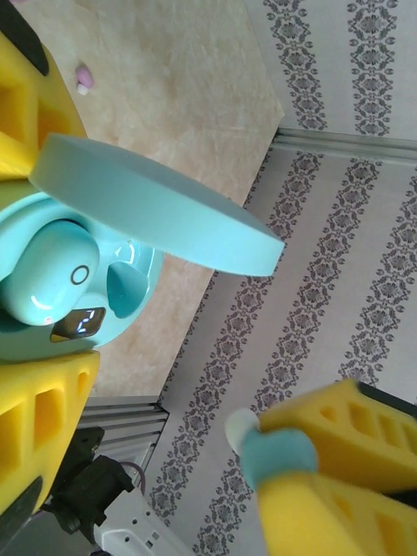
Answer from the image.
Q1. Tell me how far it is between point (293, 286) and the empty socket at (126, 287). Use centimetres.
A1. 68.8

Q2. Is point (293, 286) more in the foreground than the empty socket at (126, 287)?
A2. No

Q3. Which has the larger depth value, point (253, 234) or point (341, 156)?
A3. point (341, 156)

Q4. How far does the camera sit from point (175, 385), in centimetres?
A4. 80.1

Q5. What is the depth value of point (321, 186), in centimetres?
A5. 79.7

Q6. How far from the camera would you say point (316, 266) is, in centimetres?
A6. 74.5

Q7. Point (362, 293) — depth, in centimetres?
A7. 68.8

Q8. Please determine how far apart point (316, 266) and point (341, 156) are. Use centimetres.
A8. 27.4

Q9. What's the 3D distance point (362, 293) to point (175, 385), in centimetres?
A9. 46.3

